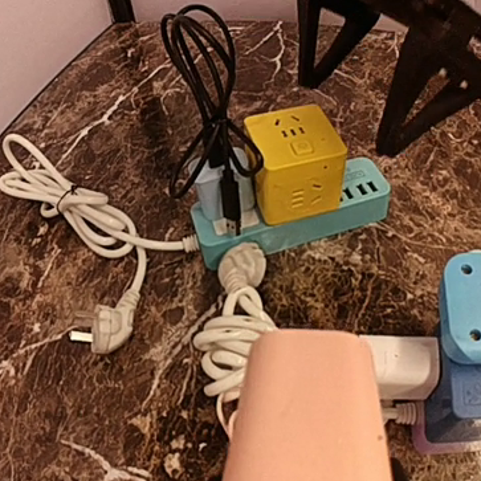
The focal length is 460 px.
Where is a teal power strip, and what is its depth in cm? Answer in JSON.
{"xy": [365, 202], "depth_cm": 35.1}
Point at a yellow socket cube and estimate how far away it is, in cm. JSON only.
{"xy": [300, 179], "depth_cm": 30.4}
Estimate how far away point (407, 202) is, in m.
0.386
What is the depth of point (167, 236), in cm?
38.1
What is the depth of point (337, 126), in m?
0.457
